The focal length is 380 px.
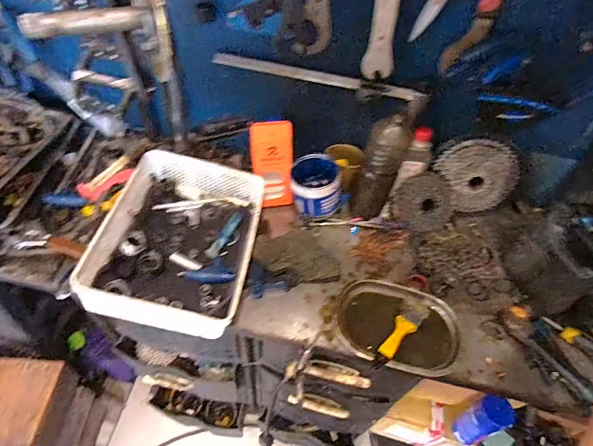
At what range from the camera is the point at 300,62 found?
0.694 m

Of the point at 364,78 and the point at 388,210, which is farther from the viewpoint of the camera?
the point at 388,210

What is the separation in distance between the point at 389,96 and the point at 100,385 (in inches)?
51.91

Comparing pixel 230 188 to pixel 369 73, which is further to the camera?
pixel 230 188

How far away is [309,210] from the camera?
0.778m

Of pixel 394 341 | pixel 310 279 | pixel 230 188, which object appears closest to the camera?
pixel 394 341

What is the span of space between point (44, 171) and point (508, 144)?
0.963 meters

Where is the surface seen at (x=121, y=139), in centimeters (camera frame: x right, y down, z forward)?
(-42.8, -20.4, 91.5)

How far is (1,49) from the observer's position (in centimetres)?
74.9

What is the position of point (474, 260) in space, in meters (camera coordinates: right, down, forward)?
(0.357, 0.075, 0.784)

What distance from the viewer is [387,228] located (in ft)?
2.621

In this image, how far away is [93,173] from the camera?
0.837 m

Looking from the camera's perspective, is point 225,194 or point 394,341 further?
point 225,194

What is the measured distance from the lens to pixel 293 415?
1199mm

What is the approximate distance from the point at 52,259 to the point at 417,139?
2.404ft

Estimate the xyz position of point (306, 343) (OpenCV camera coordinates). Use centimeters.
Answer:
(1.6, 19.9, 64.2)

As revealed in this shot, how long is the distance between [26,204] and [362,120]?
2.300ft

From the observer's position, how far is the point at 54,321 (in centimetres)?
119.0

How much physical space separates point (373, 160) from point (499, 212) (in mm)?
356

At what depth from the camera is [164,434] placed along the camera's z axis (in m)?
1.301

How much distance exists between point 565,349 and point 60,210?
38.93 inches

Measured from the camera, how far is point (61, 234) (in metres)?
0.736

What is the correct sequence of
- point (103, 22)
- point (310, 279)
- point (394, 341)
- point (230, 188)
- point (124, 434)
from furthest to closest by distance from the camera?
1. point (124, 434)
2. point (230, 188)
3. point (310, 279)
4. point (394, 341)
5. point (103, 22)
